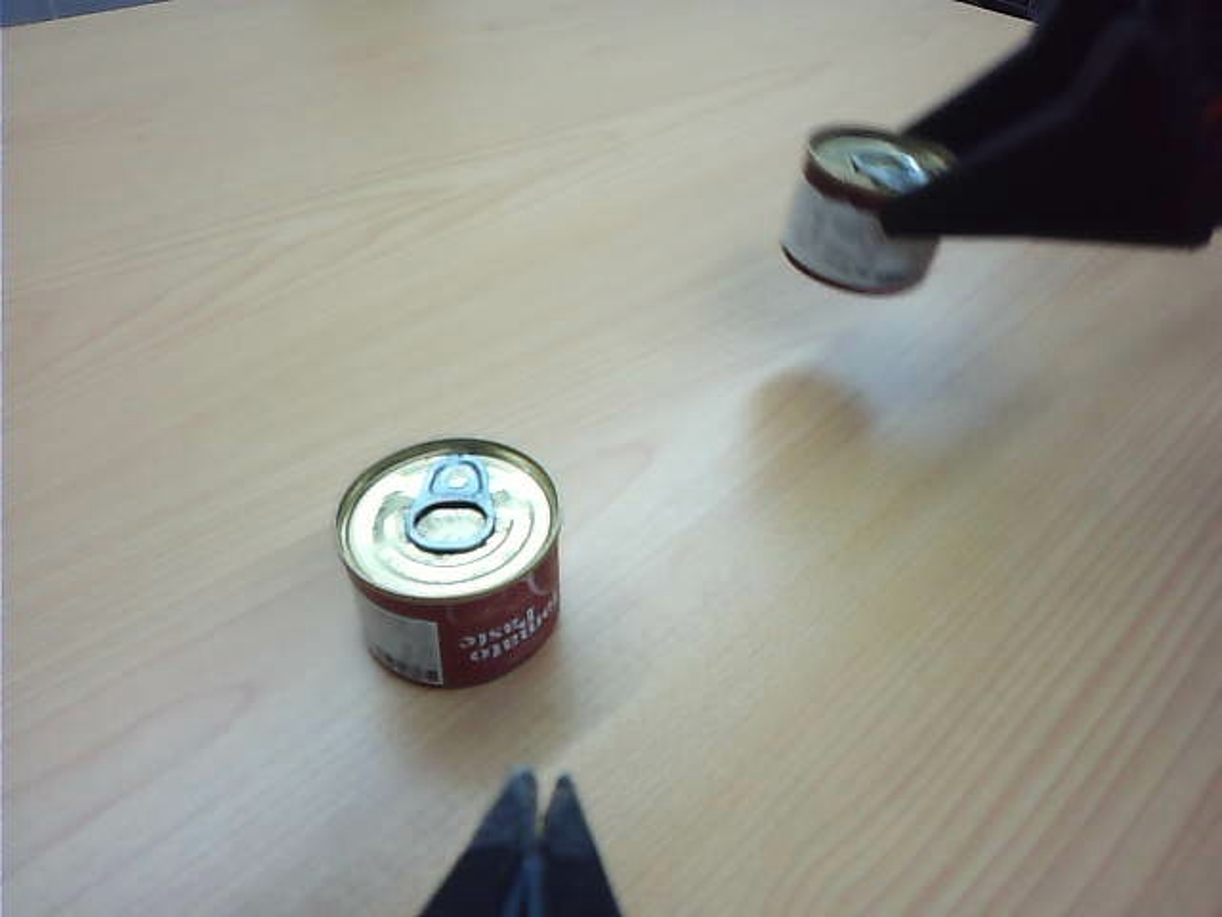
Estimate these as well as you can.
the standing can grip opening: 5 centimeters
